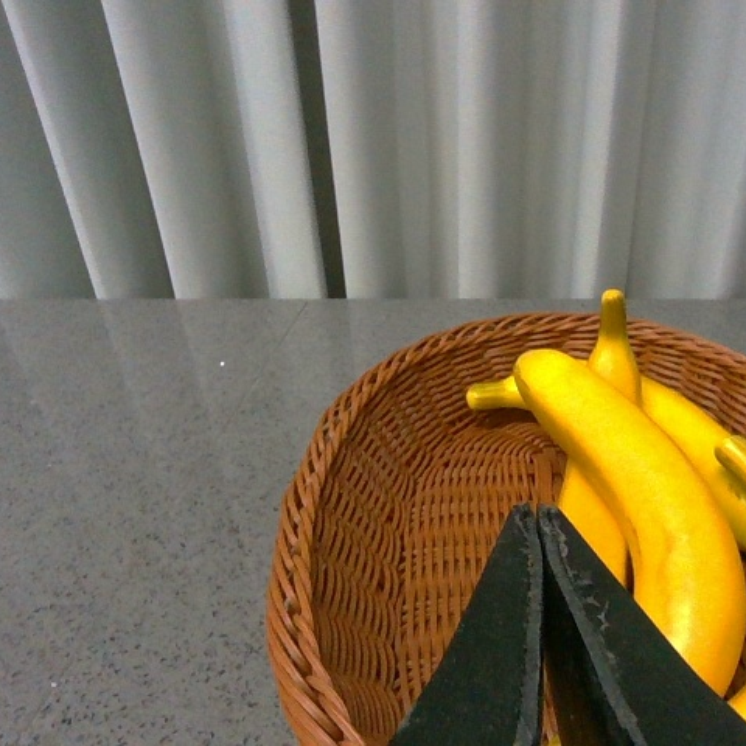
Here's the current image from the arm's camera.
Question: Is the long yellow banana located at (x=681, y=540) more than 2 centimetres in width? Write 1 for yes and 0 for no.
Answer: 1

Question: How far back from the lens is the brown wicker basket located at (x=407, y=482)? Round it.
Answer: 34 centimetres

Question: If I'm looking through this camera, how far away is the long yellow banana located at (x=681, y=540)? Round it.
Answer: 22 centimetres

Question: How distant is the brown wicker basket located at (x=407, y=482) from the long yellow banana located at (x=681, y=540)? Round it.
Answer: 16 centimetres

